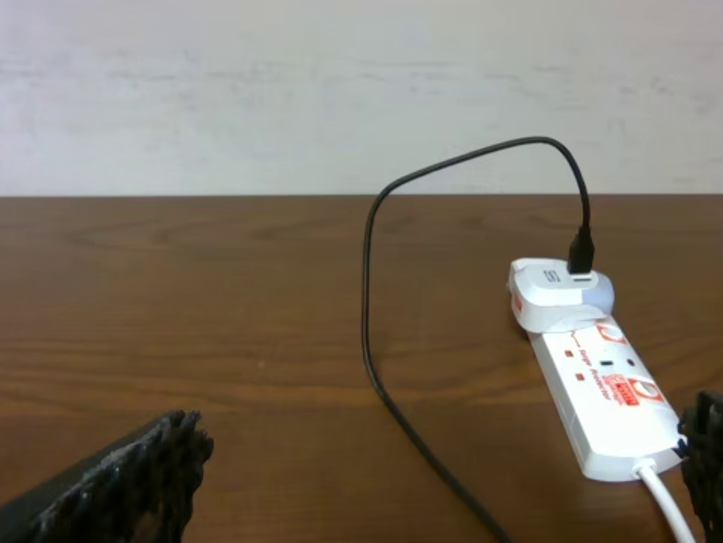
The fingertips would draw even with the black plug after a forward move of 24.9 cm.
The lateral move that lines the hand up with the black plug is 10.6 cm right.
